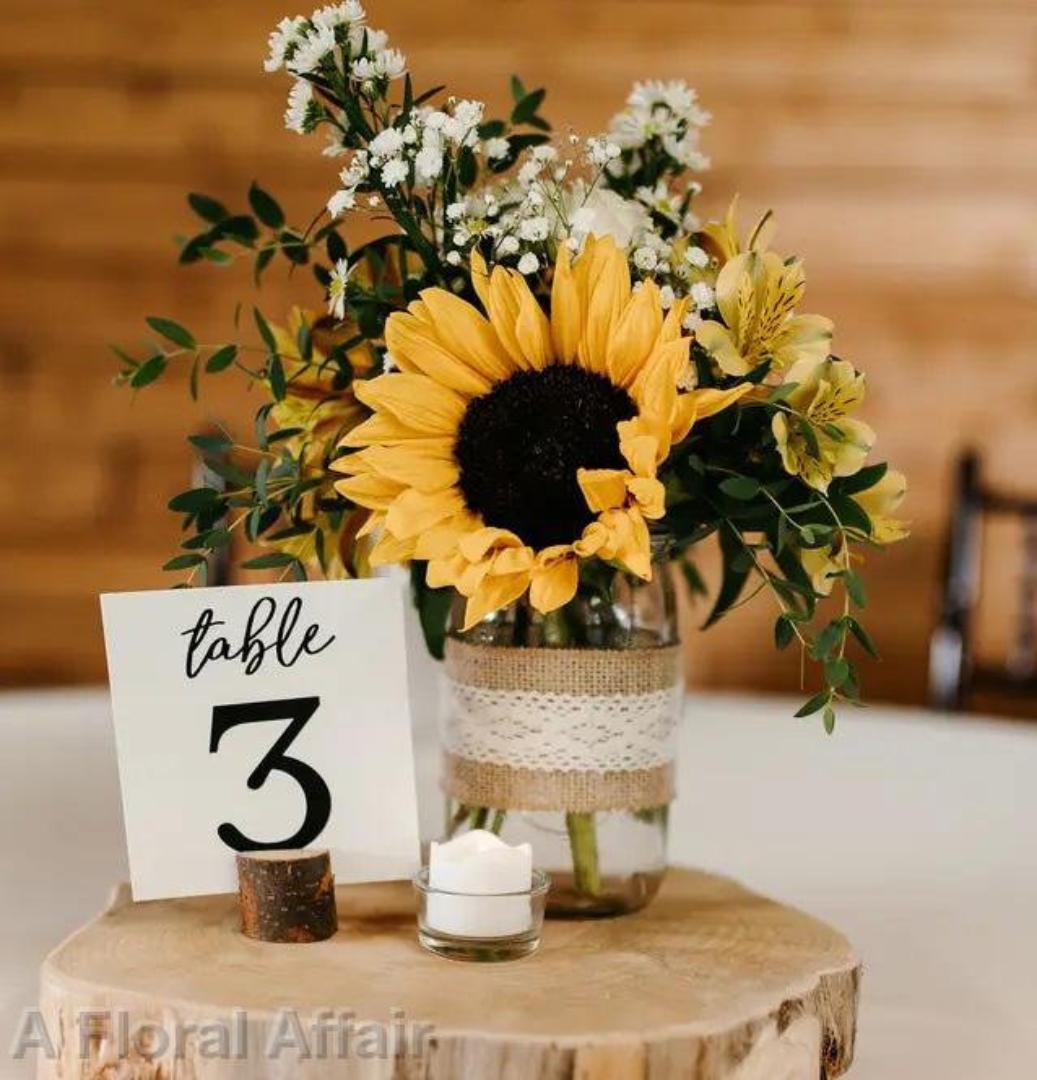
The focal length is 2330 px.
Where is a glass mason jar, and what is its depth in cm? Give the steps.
Position in the image: (571, 732)
Opposite edges: (571, 914), (584, 566)
Span in the image = √((584 - 571)² + (914 - 566)²) = 348 px
True span ≈ 14.3 cm
Depth = focal length × true span / span in the image = 2330 × 14.3 / 348 = 95.7 cm
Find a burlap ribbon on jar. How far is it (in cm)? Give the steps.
Position in the image: (561, 727)
Opposite edges: (444, 727), (676, 726)
Span in the image = √((676 - 444)² + (727 - 726)²) = 232 px
True span ≈ 9.5 cm
Depth = focal length × true span / span in the image = 2330 × 9.5 / 232 = 95.4 cm
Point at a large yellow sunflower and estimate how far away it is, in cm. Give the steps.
Position in the image: (525, 430)
Opposite edges: (373, 560), (659, 296)
Span in the image = √((659 - 373)² + (560 - 296)²) = 389 px
True span ≈ 15.0 cm
Depth = focal length × true span / span in the image = 2330 × 15.0 / 389 = 89.8 cm
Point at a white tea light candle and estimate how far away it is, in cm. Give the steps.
Position in the image: (480, 887)
Opposite edges: (429, 895), (532, 877)
Span in the image = √((532 - 429)² + (895 - 877)²) = 105 px
True span ≈ 4.0 cm
Depth = focal length × true span / span in the image = 2330 × 4.0 / 105 = 88.8 cm
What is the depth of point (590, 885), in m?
0.97
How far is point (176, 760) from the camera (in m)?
0.94
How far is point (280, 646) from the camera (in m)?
0.95
